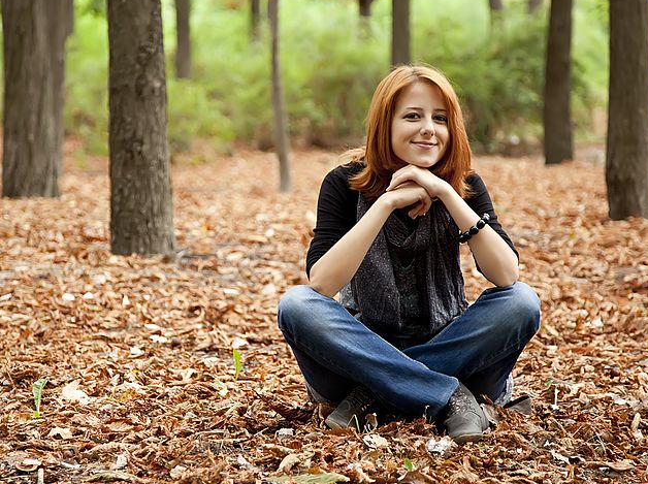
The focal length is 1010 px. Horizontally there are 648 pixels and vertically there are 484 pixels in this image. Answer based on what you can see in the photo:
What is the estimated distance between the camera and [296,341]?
382 cm

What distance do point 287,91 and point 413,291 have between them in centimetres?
1617

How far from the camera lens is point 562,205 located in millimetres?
10596

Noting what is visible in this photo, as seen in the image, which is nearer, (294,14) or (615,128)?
(615,128)

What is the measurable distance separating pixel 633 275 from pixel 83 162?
11.2 meters

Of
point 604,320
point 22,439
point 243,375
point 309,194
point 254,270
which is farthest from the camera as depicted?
point 309,194

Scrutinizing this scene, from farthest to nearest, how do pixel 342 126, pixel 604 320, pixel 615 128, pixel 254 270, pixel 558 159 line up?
1. pixel 342 126
2. pixel 558 159
3. pixel 615 128
4. pixel 254 270
5. pixel 604 320

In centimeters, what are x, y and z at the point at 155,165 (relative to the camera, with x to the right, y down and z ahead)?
(-124, -56, 736)

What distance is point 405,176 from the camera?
12.6 feet

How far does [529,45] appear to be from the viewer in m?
19.7

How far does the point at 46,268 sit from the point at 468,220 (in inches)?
160

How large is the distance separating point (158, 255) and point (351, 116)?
13.1 meters

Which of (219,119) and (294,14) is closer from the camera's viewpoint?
(219,119)

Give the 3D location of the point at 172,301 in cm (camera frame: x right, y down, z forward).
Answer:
(-93, 37, 617)

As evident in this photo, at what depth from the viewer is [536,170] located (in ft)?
48.6

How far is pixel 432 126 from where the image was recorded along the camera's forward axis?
391 cm

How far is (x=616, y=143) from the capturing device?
9.27 m

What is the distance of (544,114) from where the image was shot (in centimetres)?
1555

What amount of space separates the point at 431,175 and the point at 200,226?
5.53 metres

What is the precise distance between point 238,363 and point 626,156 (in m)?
5.61

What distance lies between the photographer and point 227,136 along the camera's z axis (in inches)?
723

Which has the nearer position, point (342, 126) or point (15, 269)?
point (15, 269)

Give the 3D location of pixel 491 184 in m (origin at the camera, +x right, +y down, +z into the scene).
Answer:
(2.17, -0.75, 13.17)
